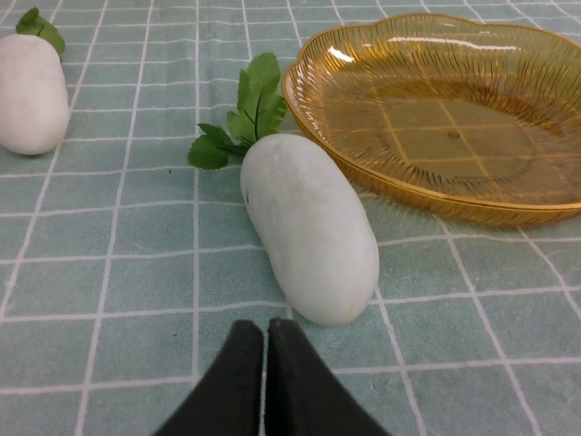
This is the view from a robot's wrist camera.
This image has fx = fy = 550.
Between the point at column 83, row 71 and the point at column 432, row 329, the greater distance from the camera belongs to the point at column 83, row 71.
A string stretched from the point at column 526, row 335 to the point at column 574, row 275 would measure 54 mm.
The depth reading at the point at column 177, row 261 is 290 mm.
